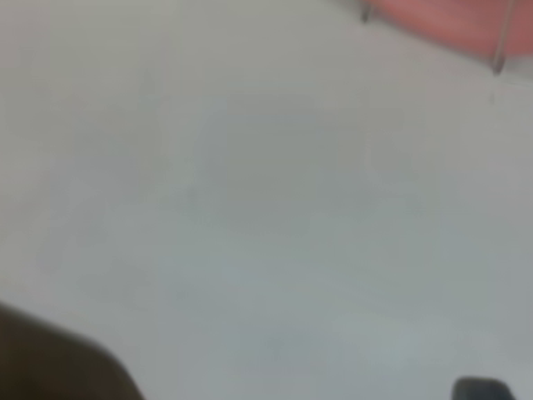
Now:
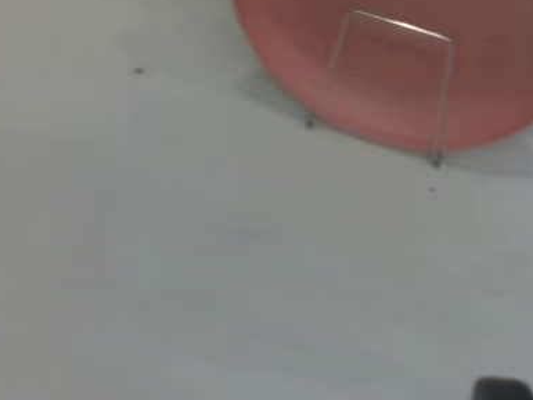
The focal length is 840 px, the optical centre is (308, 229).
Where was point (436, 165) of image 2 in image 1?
[498, 72]
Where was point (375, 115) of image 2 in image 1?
[438, 11]
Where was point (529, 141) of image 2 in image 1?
out of view
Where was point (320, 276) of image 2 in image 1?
[366, 182]
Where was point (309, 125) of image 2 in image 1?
[364, 19]
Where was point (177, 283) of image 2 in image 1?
[219, 180]
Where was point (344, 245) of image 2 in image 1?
[393, 151]
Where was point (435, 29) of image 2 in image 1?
out of view
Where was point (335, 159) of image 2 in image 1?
[391, 58]
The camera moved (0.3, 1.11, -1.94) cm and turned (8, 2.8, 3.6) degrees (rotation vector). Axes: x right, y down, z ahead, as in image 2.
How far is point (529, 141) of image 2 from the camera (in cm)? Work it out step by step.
Same point in image 1: out of view, so can't triangulate
Depth by eye ≈ 54.8 cm
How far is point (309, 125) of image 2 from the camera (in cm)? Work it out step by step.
Same point in image 1: (364, 19)
Lens distortion: small
Without the rotation = (364, 19) rotated by (-8, -2.8, -3.6) degrees = (313, 139)
Disparity in y = 139 - 125 = 14 px
Pixels from centre = 139 - 229 = -90 px
Depth = (focal length × move down - pixels from centre × move ahead) / disparity = (840 × 1.11 - (-90) × (-1.94)) / 14 = (932.4 - 174.6) / 14 = 757.8 / 14 = 54.1 cm
